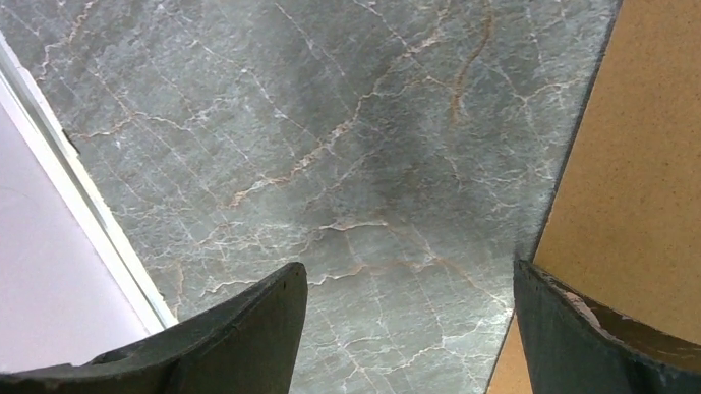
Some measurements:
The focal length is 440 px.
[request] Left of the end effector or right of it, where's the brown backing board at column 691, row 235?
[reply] Right, I think.
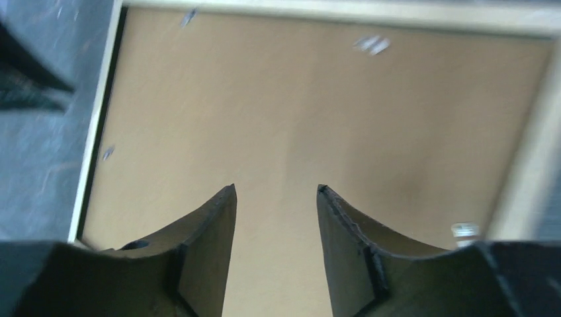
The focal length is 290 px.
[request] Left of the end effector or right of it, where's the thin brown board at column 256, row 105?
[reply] Left, I think.
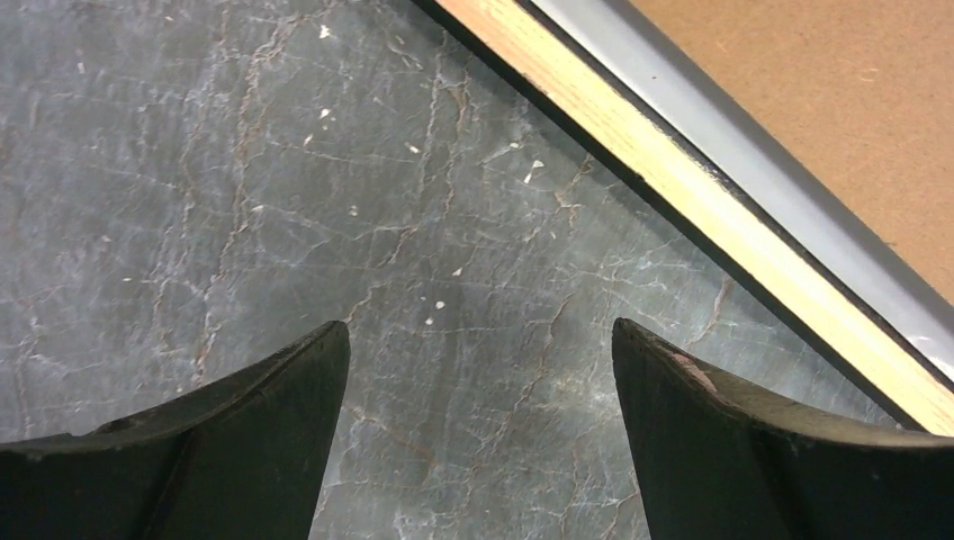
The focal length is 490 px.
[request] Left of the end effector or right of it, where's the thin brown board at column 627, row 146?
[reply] Right, I think.
